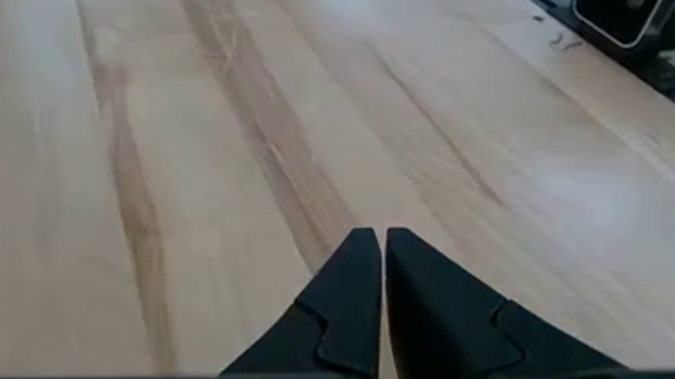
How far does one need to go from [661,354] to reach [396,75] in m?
0.143

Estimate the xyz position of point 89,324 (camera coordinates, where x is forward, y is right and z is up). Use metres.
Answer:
(0.150, -0.064, -0.035)

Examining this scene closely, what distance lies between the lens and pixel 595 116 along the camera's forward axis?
24.2cm

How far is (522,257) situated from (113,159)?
0.139 metres

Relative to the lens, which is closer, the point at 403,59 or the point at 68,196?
the point at 68,196

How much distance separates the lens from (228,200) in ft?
0.613

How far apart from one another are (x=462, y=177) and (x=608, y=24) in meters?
0.127

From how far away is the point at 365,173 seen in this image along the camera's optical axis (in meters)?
0.202

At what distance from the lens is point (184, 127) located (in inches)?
8.28

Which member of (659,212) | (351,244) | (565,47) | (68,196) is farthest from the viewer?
(565,47)

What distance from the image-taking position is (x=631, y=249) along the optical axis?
190mm

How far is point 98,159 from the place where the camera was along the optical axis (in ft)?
0.638

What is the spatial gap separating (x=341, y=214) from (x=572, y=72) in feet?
0.482

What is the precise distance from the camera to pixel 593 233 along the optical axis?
193mm

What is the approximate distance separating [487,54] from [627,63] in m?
0.066

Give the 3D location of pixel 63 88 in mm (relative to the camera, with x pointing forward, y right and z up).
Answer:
(220, -107, 40)

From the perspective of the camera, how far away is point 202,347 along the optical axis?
149mm

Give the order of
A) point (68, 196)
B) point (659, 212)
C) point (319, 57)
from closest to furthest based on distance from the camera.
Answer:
point (68, 196), point (659, 212), point (319, 57)

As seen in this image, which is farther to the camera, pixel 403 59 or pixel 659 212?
pixel 403 59

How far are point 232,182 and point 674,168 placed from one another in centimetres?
16.7

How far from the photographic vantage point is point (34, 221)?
17.2cm

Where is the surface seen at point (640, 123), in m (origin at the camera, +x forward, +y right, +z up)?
(0.242, 0.126, 0.028)
